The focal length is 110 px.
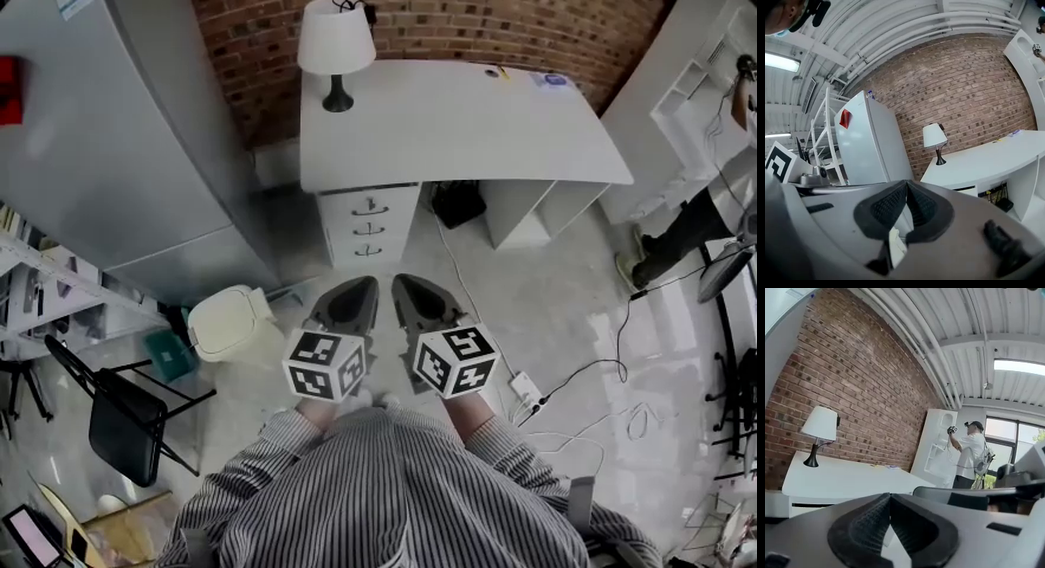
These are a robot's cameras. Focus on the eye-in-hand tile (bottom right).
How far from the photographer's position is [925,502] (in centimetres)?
7.7

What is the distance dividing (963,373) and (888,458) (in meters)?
2.402

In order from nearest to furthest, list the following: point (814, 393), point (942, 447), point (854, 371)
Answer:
point (814, 393) → point (854, 371) → point (942, 447)

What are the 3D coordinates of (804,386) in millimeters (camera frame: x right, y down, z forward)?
(-773, -349, 616)

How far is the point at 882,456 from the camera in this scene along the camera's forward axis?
1.414 meters

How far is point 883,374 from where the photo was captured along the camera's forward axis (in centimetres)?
126.9

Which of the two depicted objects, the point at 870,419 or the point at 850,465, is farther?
the point at 870,419

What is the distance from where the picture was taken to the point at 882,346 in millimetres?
1189

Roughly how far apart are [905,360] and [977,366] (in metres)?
1.525

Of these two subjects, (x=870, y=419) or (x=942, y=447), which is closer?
(x=870, y=419)

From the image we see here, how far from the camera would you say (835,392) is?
841 mm

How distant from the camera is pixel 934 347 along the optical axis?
143.7 centimetres

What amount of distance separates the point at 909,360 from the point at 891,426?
3.684ft

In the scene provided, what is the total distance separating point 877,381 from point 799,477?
1.192 meters

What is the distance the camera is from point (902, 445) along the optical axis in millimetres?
1760

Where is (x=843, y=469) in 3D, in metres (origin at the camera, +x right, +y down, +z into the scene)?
(-0.452, 0.300, 0.682)

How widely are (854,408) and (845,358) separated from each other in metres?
0.510

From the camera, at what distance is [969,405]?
293.4cm

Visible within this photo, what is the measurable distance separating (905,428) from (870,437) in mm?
693

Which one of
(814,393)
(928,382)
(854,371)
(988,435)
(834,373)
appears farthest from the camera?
(988,435)

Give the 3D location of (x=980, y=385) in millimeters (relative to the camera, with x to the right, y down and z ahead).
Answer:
(1845, -1066, 2377)

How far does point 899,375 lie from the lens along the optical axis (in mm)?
1503

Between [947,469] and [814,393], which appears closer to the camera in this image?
[814,393]
